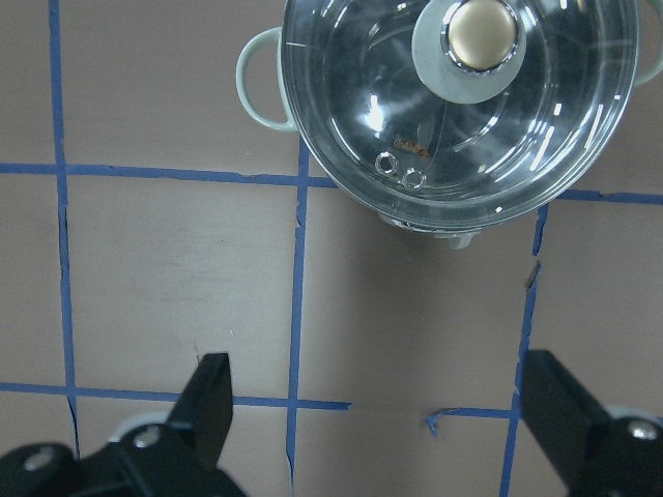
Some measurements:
Query: Depth of the point at (617, 229) from the viewer? A rough figure will do.
Result: ~48 cm
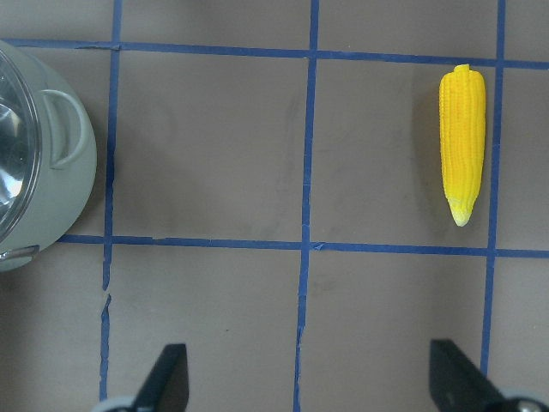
Query: Depth of the point at (334, 13) from the viewer? A rough figure will do.
Result: ~49 cm
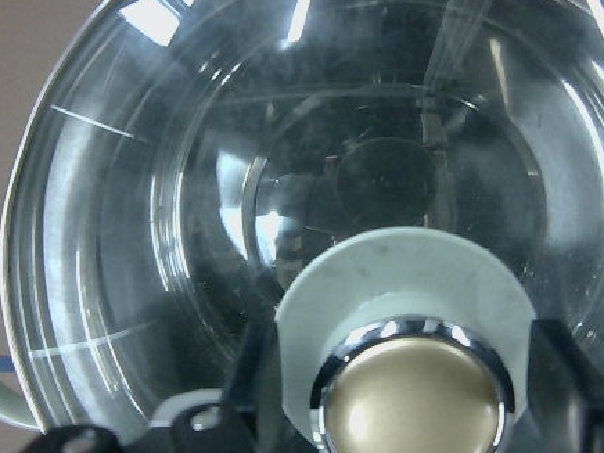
Query: Depth of the point at (463, 56) from the viewer? A rough figure will do.
Result: ~24 cm
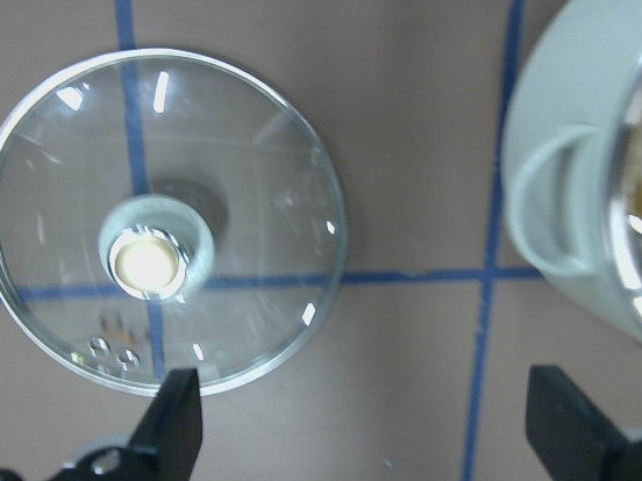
Query: Depth of the point at (405, 435) from the viewer? A rough figure will do.
Result: ~43 cm
